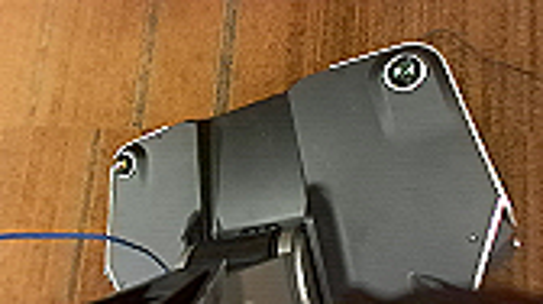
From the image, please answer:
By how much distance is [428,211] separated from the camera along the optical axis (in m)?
0.37

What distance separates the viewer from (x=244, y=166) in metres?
0.52

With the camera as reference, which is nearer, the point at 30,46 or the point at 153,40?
the point at 153,40

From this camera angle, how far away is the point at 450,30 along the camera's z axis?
0.65 metres

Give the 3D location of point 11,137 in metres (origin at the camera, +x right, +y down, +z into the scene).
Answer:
(-1.042, -0.059, 1.166)

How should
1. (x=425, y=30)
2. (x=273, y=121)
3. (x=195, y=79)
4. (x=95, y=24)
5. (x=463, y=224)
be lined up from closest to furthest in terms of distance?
(x=463, y=224)
(x=273, y=121)
(x=425, y=30)
(x=195, y=79)
(x=95, y=24)

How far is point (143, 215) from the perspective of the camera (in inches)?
21.54

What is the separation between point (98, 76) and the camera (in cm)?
105.7

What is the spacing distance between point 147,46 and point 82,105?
0.33 meters

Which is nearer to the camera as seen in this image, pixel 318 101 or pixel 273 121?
pixel 318 101

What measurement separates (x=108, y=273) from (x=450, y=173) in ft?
1.99

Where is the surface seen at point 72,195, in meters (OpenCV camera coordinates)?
(-0.696, 0.153, 1.021)

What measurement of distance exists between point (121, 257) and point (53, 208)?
70.5cm

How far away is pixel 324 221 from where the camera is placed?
40.3 cm

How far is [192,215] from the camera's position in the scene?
0.50 m

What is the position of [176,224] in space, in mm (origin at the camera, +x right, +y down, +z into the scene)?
(-166, 127, 510)

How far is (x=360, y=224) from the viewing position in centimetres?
38.9

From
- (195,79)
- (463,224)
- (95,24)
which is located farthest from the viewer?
(95,24)

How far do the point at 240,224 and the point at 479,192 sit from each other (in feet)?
1.12

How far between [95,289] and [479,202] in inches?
42.25

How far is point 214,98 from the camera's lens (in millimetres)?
866

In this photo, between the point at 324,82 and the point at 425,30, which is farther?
the point at 425,30

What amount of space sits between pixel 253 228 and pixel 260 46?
549 millimetres
